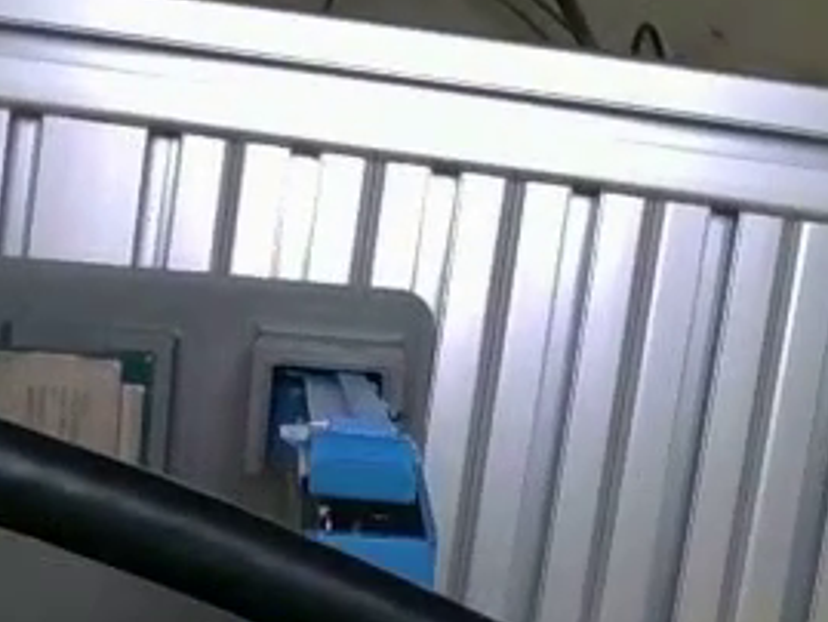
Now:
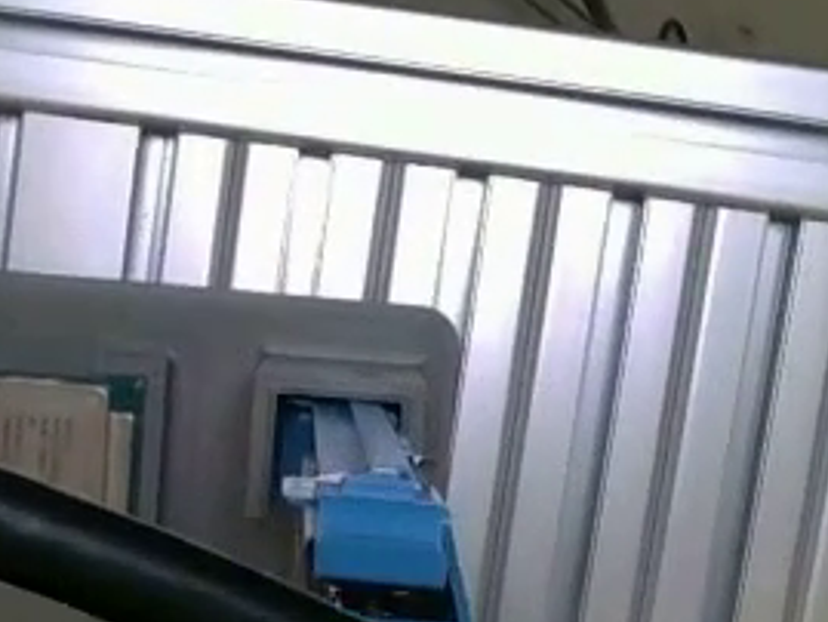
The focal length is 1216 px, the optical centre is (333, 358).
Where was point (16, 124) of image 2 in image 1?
[36, 126]
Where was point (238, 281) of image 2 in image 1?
[236, 267]
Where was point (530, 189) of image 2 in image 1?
[498, 185]
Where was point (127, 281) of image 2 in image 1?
[137, 267]
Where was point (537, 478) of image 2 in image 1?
[504, 444]
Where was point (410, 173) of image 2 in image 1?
[391, 170]
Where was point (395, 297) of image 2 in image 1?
[377, 280]
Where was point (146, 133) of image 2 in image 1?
[153, 134]
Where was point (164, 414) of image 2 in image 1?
[171, 385]
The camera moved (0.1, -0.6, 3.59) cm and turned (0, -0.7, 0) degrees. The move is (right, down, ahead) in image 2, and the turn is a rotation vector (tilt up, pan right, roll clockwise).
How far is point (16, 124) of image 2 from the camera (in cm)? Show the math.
Same point in image 1: (36, 126)
Lens distortion: small
Corrected for the turn = (36, 126) rotated by (0, 0.7, 0) degrees = (52, 127)
Shift in x = 52 - 16 = 36 px
Pixels from centre = 52 - 333 = -281 px
Depth = (focal length * move right - pixels from centre * move ahead) / shift = (1216 * 0.1 - (-281) * 3.59) / 36 = (121.6 - (-1008.79)) / 36 = 1130.39 / 36 = 31.4 cm
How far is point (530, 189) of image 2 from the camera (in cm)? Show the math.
Same point in image 1: (498, 185)
Lens distortion: small
Corrected for the turn = (498, 185) rotated by (0, 0.7, 0) degrees = (513, 185)
Shift in x = 513 - 530 = -17 px
Pixels from centre = 513 - 333 = 180 px
Depth = (focal length * move right - pixels from centre * move ahead) / shift = (1216 * 0.1 - 180 * 3.59) / (-17) = (121.6 - 646.2) / (-17) = -524.6 / (-17) = 30.9 cm
